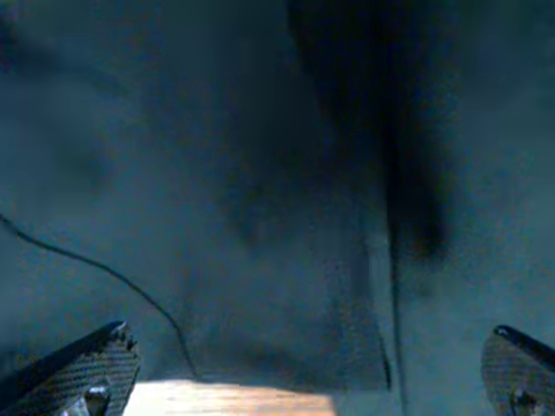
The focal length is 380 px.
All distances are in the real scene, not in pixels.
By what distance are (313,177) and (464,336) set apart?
8.1 cm

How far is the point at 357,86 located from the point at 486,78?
0.108 ft

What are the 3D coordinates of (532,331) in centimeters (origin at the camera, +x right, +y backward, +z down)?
(9.0, -12.4, 4.4)

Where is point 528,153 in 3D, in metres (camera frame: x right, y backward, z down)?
(0.070, -0.098, -0.015)

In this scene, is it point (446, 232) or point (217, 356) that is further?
point (217, 356)

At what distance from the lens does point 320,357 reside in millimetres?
148

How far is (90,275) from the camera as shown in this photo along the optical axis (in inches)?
5.91

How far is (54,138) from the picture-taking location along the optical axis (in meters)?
0.13

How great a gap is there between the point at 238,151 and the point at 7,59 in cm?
7.4

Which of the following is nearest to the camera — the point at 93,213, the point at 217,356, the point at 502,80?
the point at 502,80

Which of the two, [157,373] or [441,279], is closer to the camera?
[441,279]

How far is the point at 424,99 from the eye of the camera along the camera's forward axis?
9.7 centimetres

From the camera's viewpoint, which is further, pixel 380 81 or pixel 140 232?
pixel 140 232

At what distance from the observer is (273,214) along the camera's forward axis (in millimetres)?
124

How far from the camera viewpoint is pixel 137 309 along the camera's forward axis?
15.4 centimetres

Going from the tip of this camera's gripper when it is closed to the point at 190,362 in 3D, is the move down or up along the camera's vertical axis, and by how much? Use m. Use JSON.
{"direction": "down", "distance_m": 0.031}

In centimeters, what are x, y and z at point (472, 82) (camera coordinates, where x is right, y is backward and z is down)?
(5.1, -9.3, -3.3)

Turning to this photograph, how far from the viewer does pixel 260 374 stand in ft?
0.52

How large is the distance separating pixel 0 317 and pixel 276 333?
0.12 meters

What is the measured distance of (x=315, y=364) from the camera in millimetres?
150

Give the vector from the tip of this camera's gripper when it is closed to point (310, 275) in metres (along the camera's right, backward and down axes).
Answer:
(0.004, -0.037, -0.011)

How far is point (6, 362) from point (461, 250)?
0.655 feet

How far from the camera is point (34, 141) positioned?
0.423ft

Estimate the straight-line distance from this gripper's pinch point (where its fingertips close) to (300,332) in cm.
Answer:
5.1

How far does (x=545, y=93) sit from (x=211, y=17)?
0.09 m

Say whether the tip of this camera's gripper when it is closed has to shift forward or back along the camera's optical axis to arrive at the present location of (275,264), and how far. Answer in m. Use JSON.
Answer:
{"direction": "forward", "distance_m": 0.038}

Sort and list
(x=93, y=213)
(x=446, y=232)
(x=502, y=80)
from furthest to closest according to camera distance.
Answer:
(x=93, y=213) > (x=446, y=232) > (x=502, y=80)
